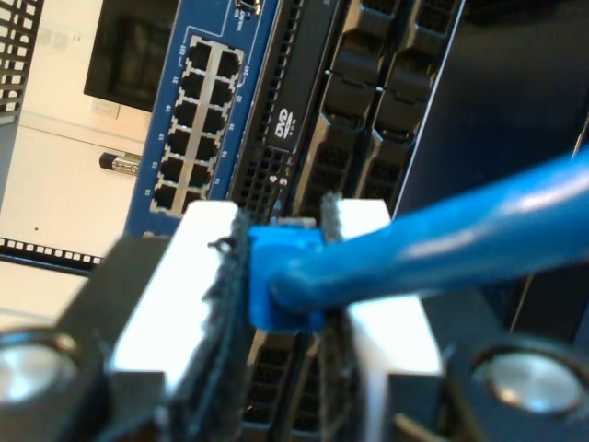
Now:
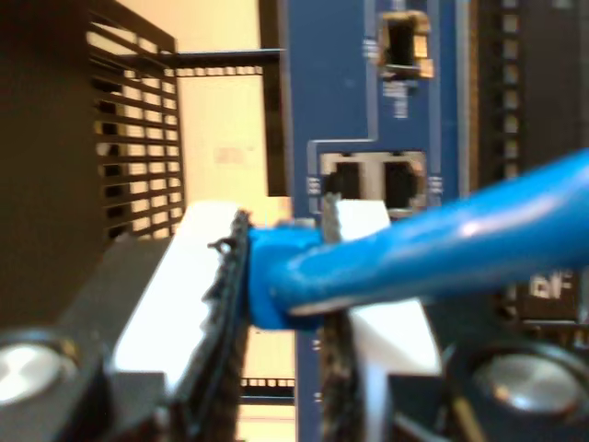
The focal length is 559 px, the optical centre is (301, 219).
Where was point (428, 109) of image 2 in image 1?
[253, 30]
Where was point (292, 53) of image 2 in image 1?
out of view
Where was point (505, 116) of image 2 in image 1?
[287, 46]
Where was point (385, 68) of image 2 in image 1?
[237, 2]
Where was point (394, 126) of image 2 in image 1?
[233, 33]
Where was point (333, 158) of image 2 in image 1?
[197, 39]
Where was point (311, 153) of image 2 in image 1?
[187, 33]
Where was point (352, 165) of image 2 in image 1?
[207, 47]
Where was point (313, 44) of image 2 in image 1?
out of view
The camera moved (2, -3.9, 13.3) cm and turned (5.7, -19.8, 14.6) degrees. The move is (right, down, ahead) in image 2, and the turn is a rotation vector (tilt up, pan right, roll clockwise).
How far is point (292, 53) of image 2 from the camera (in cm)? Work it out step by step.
Same point in image 1: out of view, so can't triangulate
Depth ≈ 14.3 cm
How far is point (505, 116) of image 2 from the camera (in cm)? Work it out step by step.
Same point in image 1: (287, 46)
Lens distortion: small
With the camera's turn undone = (287, 46) rotated by (-5.7, 19.8, -14.6) degrees = (444, 84)
Shift in x = 444 - 505 = -61 px
Pixels from centre = 444 - 301 = 143 px
Depth = (focal length * move right - pixels from centre * move ahead) / shift = (559 * 2 - 143 * 13.3) / (-61) = (1118 - 1901.9) / (-61) = -783.9 / (-61) = 12.9 cm
